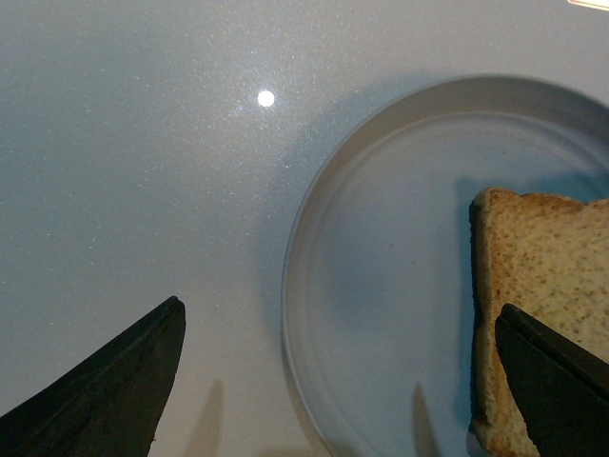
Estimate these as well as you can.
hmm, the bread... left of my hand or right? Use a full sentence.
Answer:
With the gripper as reference, the bread sits to the right.
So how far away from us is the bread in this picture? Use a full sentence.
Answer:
From the lens, the bread is about 16.0 centimetres away.
